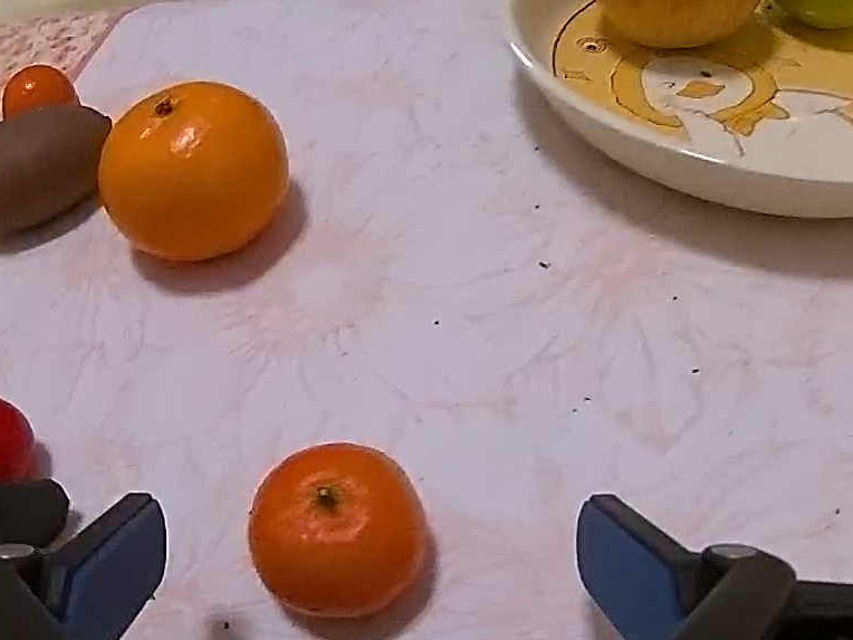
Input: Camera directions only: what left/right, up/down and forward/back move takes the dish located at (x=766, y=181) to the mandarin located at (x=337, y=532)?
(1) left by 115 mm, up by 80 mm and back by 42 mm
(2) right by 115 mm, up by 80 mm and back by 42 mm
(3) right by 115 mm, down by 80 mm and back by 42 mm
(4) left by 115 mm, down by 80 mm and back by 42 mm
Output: 4
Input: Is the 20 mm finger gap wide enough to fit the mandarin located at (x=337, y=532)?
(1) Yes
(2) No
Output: 2
